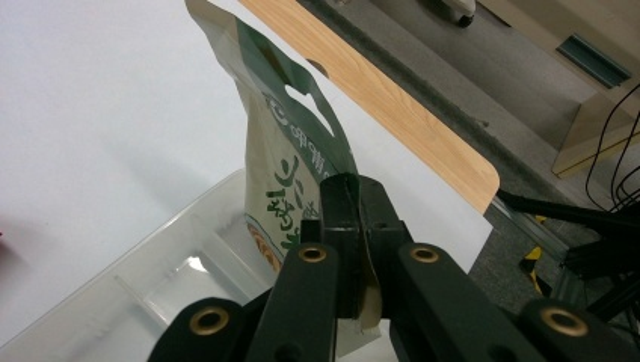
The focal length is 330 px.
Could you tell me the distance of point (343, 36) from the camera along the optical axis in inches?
53.37

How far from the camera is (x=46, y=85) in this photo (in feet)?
0.871

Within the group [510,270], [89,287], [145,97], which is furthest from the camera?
[510,270]

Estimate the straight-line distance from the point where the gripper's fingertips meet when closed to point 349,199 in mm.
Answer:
19

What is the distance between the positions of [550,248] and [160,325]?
129.1cm

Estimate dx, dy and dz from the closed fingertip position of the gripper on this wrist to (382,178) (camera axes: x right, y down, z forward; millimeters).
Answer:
(51, -8, 200)

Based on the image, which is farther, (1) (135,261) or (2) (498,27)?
(2) (498,27)

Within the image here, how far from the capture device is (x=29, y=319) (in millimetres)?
196

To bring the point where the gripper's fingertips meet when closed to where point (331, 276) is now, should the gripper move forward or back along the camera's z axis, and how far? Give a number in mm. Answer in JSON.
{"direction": "back", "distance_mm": 49}

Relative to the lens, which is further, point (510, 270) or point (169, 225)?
point (510, 270)

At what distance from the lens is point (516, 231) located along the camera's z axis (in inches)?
44.87

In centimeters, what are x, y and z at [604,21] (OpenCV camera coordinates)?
(84.1, -46.8, 96.2)

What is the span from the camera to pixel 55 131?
0.250 metres

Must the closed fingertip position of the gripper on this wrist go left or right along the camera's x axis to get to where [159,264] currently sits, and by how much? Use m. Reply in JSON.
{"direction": "left", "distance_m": 0.112}

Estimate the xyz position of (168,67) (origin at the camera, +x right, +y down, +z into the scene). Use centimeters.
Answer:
(-14.1, -10.6, 30.5)

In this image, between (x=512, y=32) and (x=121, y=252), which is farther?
(x=512, y=32)

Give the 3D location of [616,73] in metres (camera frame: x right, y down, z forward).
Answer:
(0.922, -0.334, 1.011)

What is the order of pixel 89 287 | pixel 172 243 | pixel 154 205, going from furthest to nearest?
pixel 154 205 → pixel 172 243 → pixel 89 287

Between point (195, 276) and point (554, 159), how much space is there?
154.9 cm

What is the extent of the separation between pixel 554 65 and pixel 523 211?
1.018 meters

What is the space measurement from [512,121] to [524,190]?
13.25 inches

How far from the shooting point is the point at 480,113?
1356mm

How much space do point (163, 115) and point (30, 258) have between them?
0.138m

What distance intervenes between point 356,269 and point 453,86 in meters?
1.485

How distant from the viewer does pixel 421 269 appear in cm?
6.5

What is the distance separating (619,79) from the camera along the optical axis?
3.332 feet

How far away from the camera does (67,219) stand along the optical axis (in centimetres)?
22.5
